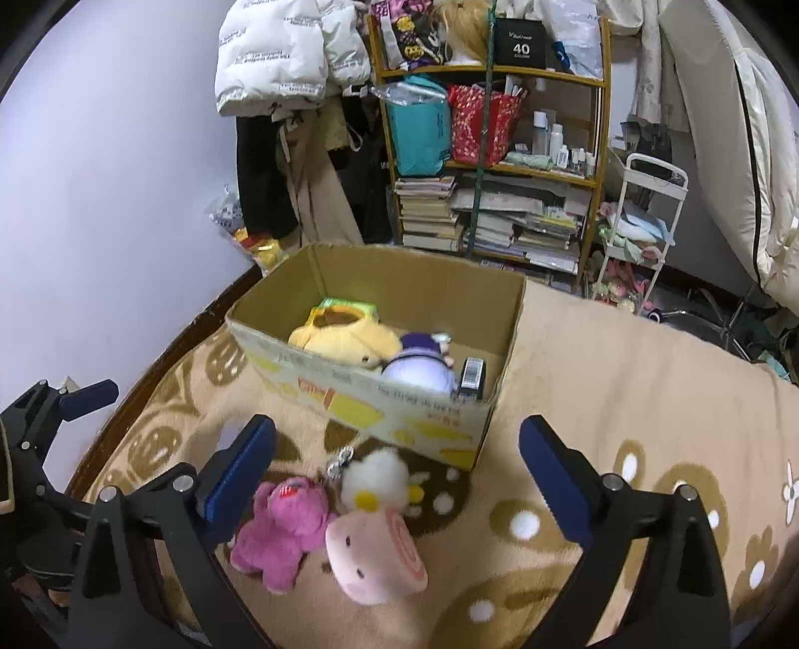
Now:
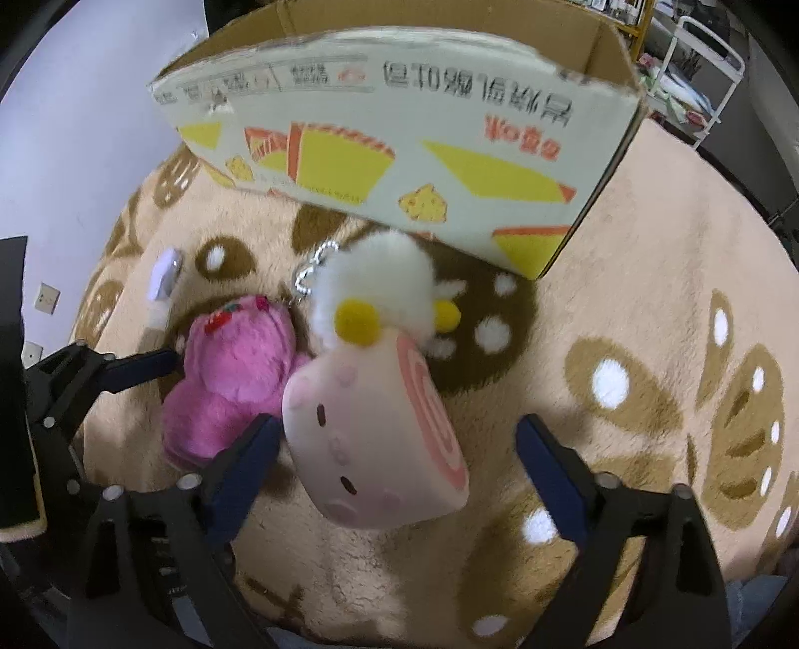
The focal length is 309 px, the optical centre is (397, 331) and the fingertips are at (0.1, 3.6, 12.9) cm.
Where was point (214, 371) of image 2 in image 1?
[283, 518]
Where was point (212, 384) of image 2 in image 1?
[281, 524]
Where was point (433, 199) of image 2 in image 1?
[407, 435]
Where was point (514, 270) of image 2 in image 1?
[456, 466]
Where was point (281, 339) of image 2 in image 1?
[322, 504]
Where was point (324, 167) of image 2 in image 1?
[346, 411]
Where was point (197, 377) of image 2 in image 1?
[270, 520]
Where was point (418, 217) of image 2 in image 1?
[400, 441]
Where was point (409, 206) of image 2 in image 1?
[394, 436]
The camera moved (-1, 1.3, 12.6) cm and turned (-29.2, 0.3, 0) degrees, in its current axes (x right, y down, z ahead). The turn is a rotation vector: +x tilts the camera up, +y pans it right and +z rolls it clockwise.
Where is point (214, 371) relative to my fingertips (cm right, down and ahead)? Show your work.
Same point in image 1: (283, 518)
Lens distortion: large, but it has little effect on this depth
Without the rotation = (283, 518) rotated by (29.2, -0.3, 0) degrees = (298, 342)
Parallax in x = 298 - 214 = 84 px
Pixels from centre = 298 - 397 = -99 px
Depth = (focal length × move right - pixels from centre × move ahead) / parallax = (309 × (-1) - (-99) × 12.6) / 84 = (-309 - (-1247.4)) / 84 = 938.4 / 84 = 11.2 cm
Right of the camera ≈ -7.7 cm
Down from the camera ≈ 1.7 cm
Offset = (right, down, depth) - fingertips = (-7.7, 1.7, 11.2) - (0.1, 3.6, 12.9) = (-7.8, -1.9, -1.7) cm
Between the fingers? no
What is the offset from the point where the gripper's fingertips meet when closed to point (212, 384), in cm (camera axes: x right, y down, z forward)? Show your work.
Same point in image 1: (281, 524)
Lens distortion: large, but it has little effect on this depth
Without the rotation = (281, 524) rotated by (29.2, -0.3, 0) degrees = (297, 346)
Parallax in x = 297 - 212 = 85 px
Pixels from centre = 297 - 397 = -100 px
Depth = (focal length × move right - pixels from centre × move ahead) / parallax = (309 × (-1) - (-100) × 12.6) / 85 = (-309 - (-1260)) / 85 = 951 / 85 = 11.2 cm
Right of the camera ≈ -7.8 cm
Down from the camera ≈ 2.2 cm
Offset = (right, down, depth) - fingertips = (-7.8, 2.2, 11.2) - (0.1, 3.6, 12.9) = (-7.9, -1.4, -1.7) cm
Between the fingers? no
